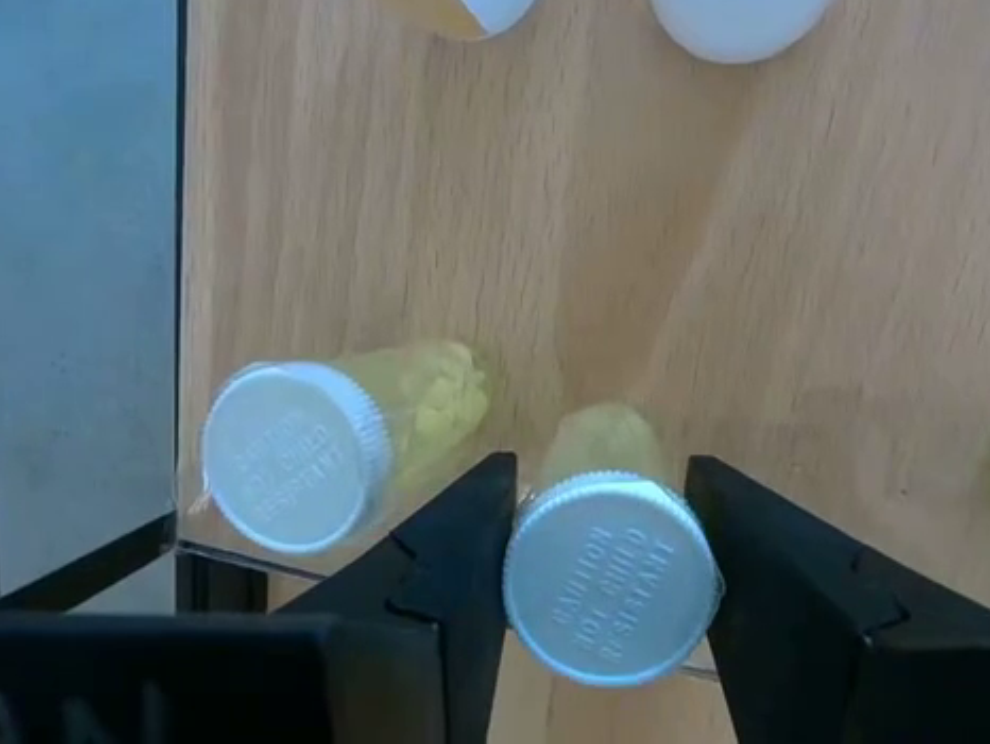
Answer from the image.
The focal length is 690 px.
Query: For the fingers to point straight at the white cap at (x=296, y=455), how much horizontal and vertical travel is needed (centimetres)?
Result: left: 4.4 cm, up: 1.1 cm
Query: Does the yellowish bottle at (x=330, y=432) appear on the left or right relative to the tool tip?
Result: left
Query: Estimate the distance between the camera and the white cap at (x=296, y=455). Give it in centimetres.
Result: 9.5 cm
